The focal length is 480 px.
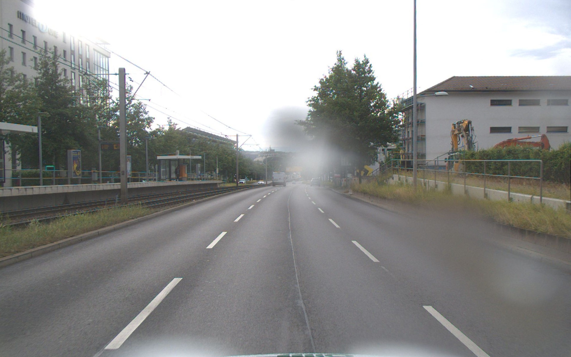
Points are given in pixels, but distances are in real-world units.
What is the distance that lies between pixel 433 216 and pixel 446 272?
31.6 ft

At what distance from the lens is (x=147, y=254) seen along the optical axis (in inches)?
380

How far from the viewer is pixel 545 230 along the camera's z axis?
10194 millimetres

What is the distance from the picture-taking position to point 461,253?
34.0 ft

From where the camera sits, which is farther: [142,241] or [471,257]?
[142,241]

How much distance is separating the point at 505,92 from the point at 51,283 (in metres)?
62.6

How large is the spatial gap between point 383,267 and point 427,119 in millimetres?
55183

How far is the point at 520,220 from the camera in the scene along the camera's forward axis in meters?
11.3

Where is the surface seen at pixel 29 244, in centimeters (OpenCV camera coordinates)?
(-515, 129, 949)

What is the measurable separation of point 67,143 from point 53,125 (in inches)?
119

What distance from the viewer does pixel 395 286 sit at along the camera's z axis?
23.3 ft

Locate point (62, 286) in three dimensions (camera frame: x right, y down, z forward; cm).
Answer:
(-323, 151, 681)

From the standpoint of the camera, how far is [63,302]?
239 inches

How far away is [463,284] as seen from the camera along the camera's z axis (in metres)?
7.27

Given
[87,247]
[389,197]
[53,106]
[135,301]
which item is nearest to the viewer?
[135,301]

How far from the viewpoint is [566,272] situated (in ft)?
27.5

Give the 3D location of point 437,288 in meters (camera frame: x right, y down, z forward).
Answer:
(2.17, 1.58, 7.06)

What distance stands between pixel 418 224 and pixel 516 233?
5686 mm

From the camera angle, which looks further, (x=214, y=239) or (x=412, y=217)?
(x=412, y=217)

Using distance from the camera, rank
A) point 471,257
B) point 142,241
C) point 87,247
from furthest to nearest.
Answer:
point 142,241 → point 87,247 → point 471,257

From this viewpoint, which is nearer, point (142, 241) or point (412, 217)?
point (142, 241)

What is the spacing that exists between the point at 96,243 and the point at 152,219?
5422mm

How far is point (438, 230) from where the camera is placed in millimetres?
14968
